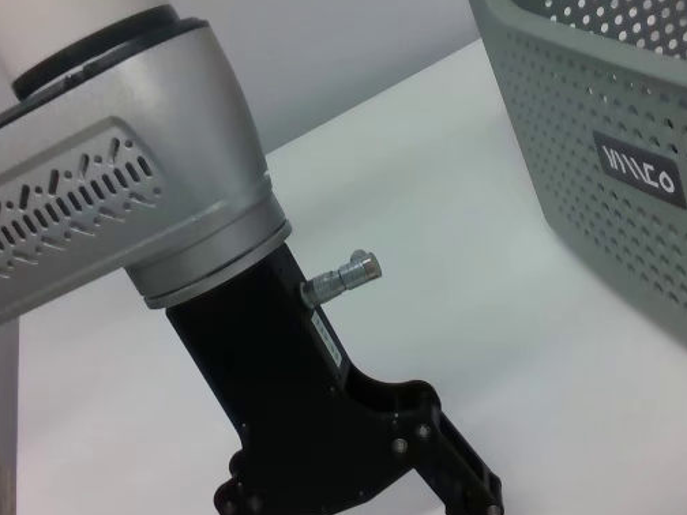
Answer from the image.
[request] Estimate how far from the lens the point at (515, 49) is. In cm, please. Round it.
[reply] 39
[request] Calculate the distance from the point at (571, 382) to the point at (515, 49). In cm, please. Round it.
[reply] 16
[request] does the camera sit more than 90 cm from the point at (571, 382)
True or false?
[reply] False.
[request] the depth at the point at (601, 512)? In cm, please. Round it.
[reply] 33
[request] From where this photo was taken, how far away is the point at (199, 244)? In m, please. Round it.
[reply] 0.25
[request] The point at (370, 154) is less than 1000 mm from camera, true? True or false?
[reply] True.
